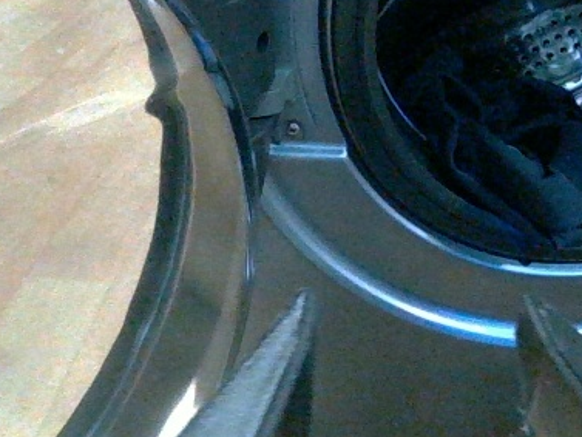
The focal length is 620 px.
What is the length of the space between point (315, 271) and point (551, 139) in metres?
0.222

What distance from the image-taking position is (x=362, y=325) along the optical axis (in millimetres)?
511

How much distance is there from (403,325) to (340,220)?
0.387ft

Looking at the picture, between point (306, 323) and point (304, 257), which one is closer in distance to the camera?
point (306, 323)

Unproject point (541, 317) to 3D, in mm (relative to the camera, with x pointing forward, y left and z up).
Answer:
(89, -37, -15)

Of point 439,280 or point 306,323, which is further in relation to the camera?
point 439,280

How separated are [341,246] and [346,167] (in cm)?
6.9

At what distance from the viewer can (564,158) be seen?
464mm

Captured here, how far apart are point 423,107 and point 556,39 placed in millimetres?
404

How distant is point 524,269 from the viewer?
0.468 m

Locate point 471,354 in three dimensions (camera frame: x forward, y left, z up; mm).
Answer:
(522, -156, -117)

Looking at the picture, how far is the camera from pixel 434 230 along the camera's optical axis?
46.0cm

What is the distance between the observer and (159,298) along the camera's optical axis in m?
0.317

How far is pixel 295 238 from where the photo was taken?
1.488ft

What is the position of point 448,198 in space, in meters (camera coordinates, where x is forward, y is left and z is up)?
(0.447, -0.117, 0.015)

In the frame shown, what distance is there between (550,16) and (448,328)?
489mm

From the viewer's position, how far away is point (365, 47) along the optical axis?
37.6cm

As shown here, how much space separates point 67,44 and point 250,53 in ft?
0.436

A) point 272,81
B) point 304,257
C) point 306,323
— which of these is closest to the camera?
point 306,323

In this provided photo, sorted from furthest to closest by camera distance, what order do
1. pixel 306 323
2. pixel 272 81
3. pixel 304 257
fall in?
pixel 304 257 > pixel 272 81 > pixel 306 323

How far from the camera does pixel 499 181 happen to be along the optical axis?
43.8 cm

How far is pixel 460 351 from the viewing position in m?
0.520
